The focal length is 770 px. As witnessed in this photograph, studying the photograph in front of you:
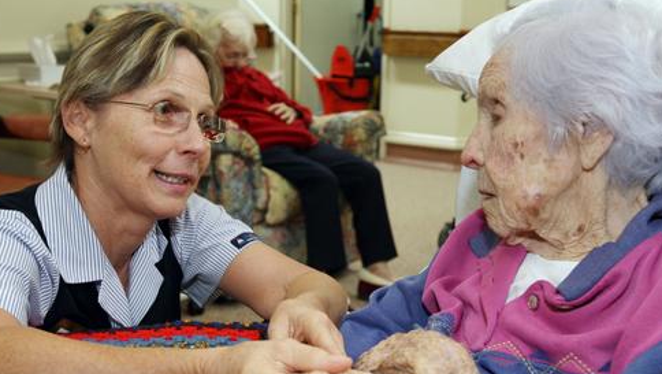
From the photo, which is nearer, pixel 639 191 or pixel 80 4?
pixel 639 191

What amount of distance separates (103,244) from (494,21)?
727mm

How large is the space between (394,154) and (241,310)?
299 cm

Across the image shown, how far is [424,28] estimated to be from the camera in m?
5.23

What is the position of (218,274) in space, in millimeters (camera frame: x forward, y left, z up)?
(1362, 197, -153)

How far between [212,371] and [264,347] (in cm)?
6

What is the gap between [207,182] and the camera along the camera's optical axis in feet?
9.19

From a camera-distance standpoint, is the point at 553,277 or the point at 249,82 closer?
the point at 553,277

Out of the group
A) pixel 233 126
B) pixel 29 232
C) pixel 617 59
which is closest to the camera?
pixel 617 59

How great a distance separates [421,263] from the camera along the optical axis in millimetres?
3421

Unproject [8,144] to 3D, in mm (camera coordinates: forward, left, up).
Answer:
(2985, 1227, 162)

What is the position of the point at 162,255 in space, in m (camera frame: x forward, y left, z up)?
(1.35, 0.29, -0.12)

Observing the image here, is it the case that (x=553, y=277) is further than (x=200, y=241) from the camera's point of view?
No

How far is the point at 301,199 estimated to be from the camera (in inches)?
120

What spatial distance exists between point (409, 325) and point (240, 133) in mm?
1762

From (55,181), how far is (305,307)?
1.49 ft

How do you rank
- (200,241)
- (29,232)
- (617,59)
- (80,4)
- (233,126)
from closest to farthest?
(617,59), (29,232), (200,241), (233,126), (80,4)

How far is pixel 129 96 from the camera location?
122 cm

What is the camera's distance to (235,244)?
1.36 m

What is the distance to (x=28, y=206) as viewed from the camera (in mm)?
1169

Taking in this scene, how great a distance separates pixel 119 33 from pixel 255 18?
15.9 feet

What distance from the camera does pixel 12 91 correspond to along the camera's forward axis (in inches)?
112

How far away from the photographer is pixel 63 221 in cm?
119
